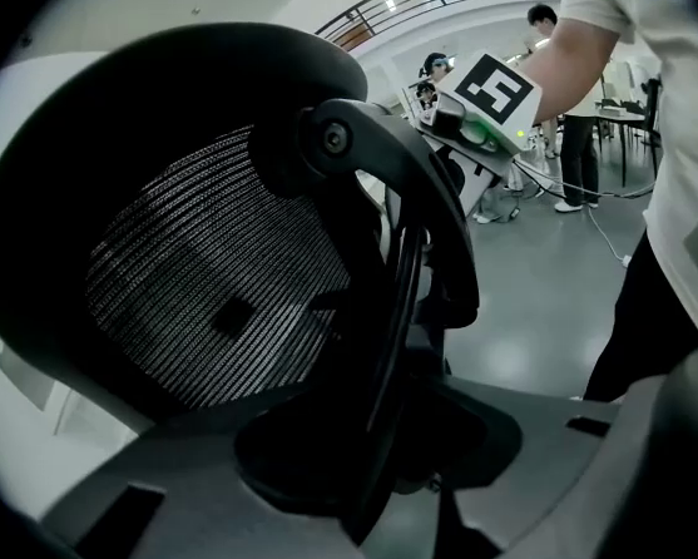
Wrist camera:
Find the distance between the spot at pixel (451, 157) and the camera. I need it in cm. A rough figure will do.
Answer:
15 cm
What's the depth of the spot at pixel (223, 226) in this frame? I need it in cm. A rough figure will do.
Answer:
91 cm
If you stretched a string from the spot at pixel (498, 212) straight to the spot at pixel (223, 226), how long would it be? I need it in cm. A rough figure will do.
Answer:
226 cm
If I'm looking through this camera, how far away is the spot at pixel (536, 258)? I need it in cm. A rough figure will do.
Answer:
94 cm
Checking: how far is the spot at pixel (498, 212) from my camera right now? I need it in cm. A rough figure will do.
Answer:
148 cm
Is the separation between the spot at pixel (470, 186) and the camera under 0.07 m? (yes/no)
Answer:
no
